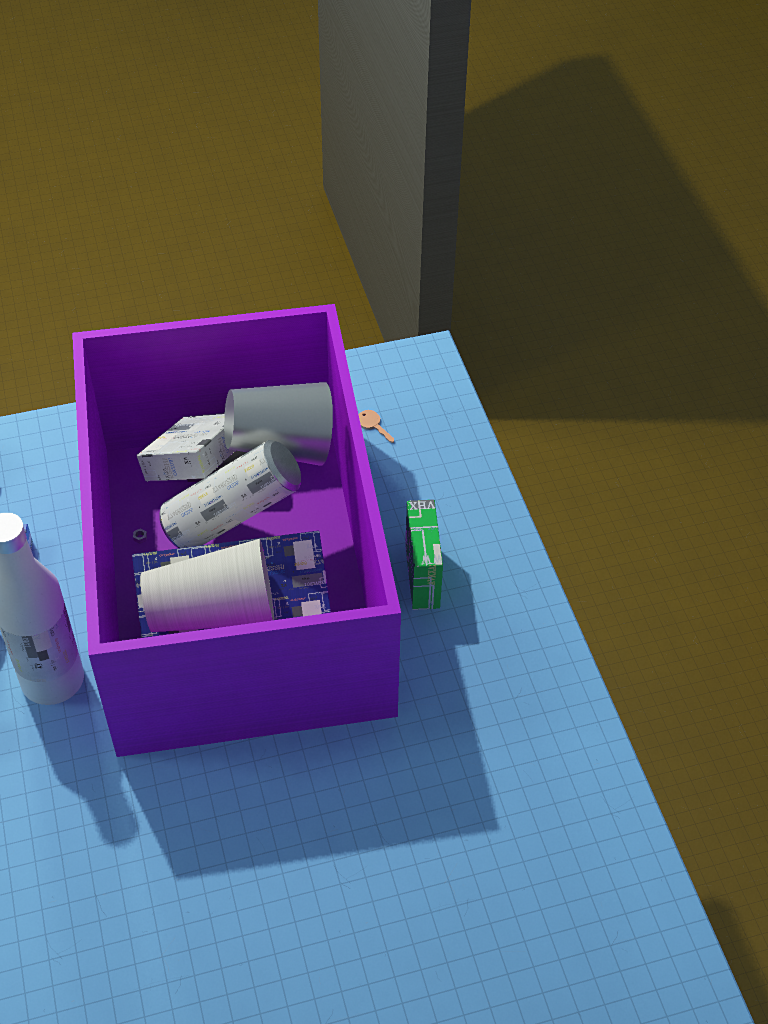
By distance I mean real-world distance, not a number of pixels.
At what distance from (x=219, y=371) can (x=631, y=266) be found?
5.814ft

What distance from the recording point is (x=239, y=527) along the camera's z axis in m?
1.474

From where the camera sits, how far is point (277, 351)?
146.5cm

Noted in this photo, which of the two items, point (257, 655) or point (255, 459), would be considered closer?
point (257, 655)

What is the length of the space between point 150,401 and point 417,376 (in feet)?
1.011

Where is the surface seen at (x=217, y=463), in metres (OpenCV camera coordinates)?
(-0.158, -0.046, 1.364)

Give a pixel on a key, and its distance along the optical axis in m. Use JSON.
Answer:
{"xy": [373, 422], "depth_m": 1.566}

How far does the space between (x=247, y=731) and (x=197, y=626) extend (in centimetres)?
11.3

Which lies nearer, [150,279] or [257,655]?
[257,655]

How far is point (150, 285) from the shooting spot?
9.872 ft

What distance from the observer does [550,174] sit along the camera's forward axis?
325.0 centimetres

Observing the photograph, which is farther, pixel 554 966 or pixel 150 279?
pixel 150 279

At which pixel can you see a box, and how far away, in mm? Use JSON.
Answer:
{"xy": [423, 554], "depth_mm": 1368}

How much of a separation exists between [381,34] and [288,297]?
2.328 ft

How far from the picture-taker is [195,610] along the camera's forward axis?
126.4 cm

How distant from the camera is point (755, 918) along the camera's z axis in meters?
2.155

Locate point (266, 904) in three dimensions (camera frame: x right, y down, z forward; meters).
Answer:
(-0.100, 0.334, 1.224)

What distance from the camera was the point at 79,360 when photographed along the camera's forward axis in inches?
54.66

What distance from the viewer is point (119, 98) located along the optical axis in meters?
3.413
